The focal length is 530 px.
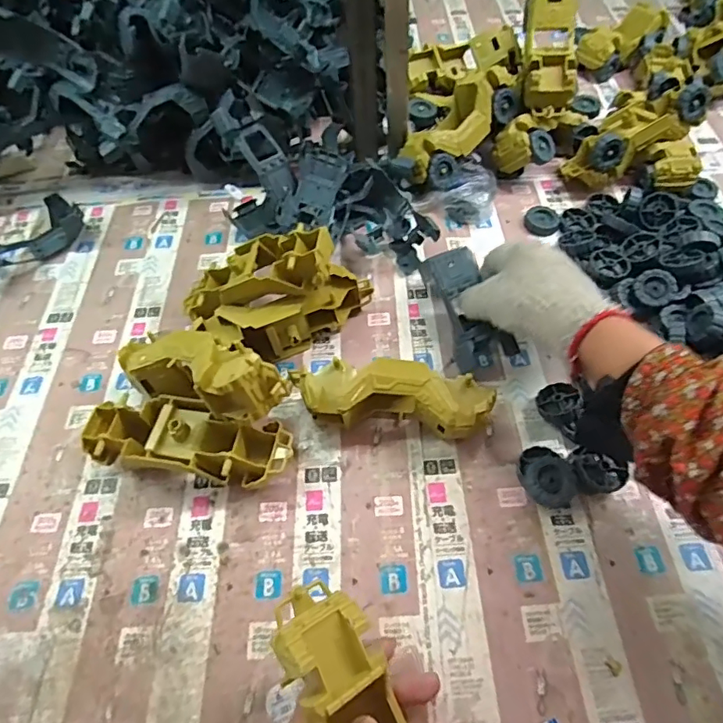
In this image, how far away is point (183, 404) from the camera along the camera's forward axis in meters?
0.456

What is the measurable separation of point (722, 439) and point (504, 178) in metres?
0.458

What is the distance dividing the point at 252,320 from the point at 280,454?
0.127 metres

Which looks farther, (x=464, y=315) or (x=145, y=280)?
(x=145, y=280)

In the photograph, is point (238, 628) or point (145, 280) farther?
point (145, 280)

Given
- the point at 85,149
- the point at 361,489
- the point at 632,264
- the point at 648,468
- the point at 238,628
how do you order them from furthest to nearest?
the point at 85,149
the point at 632,264
the point at 361,489
the point at 238,628
the point at 648,468

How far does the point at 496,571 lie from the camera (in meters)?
0.411

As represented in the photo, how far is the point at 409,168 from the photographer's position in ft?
1.910

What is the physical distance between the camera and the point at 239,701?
0.376 metres

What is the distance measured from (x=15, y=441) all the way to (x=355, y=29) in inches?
20.34

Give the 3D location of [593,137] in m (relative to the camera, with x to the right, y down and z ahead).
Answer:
(0.272, -0.264, 0.602)

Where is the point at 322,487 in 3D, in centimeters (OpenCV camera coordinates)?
(-3.2, 10.6, 44.9)

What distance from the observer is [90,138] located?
0.643 m

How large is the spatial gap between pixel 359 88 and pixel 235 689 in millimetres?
573

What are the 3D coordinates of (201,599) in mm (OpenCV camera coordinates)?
(-121, 181, 411)

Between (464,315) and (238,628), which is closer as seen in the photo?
(238,628)

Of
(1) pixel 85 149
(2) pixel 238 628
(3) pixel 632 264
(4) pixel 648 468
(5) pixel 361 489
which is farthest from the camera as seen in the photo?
(1) pixel 85 149

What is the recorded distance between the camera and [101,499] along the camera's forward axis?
46.0cm

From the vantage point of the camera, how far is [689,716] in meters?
0.359

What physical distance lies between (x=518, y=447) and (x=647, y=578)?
0.134 metres

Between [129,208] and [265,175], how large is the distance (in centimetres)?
20.2

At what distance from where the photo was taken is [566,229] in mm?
592

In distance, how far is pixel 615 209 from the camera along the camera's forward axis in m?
0.596
